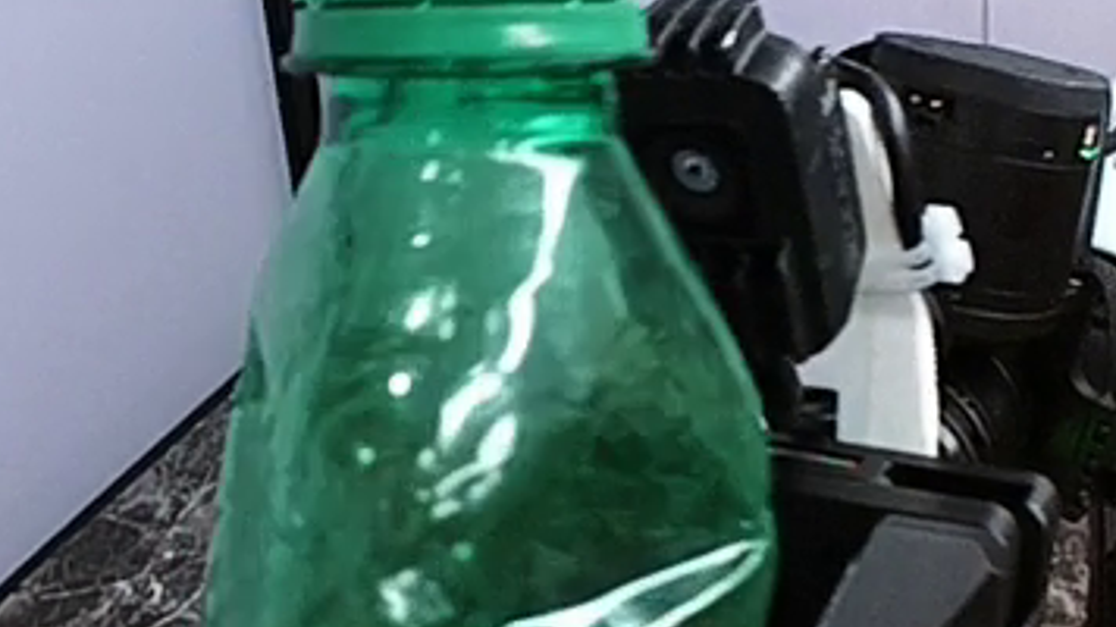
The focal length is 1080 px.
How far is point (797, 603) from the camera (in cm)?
16.2
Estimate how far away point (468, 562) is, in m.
0.08
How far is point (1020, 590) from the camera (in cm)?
14.8
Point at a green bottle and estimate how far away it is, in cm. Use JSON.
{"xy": [490, 575], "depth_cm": 8.1}
